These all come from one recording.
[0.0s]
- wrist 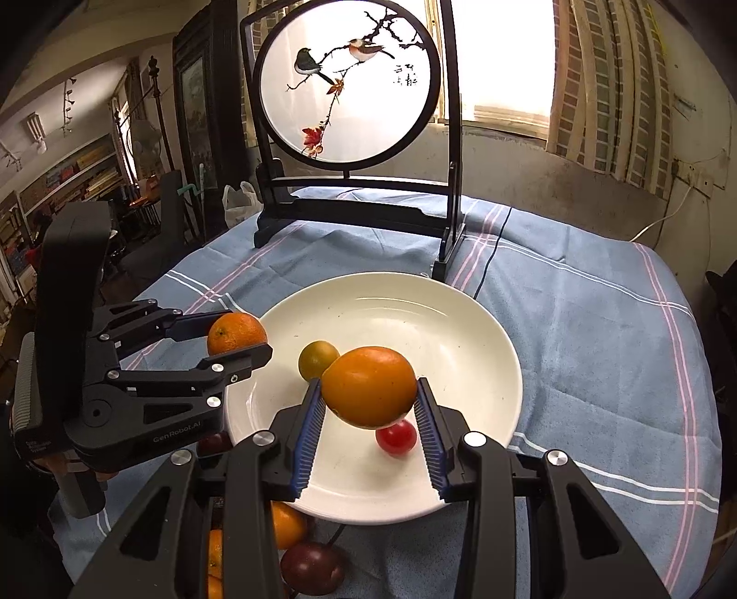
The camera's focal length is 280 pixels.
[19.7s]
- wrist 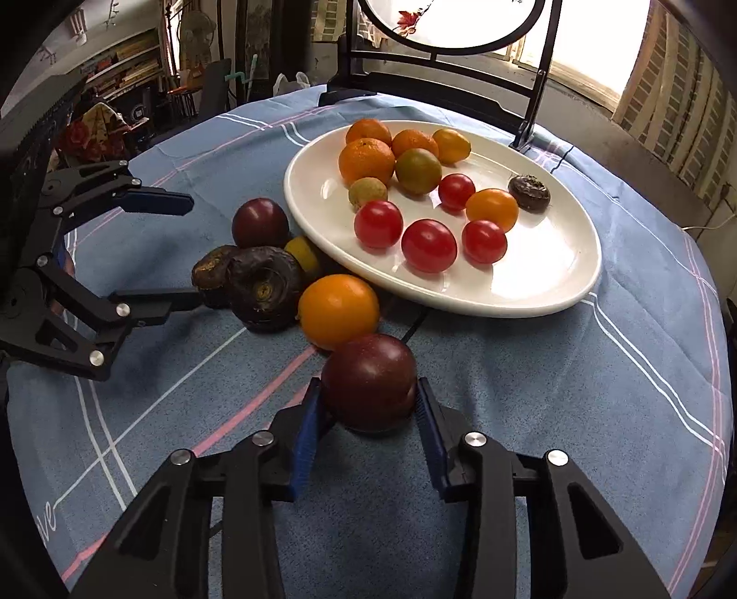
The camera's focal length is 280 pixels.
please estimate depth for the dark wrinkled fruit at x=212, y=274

It's 14.4 centimetres away.

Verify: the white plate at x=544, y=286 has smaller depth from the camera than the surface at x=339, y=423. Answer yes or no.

No

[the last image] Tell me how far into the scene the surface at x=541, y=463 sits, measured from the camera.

6.7 centimetres.

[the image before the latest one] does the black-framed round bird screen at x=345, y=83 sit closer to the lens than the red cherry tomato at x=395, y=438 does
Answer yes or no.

No

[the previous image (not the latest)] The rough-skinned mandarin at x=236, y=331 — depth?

Looks like 17.4 centimetres.

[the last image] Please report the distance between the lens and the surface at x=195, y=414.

11.6 centimetres from the camera.

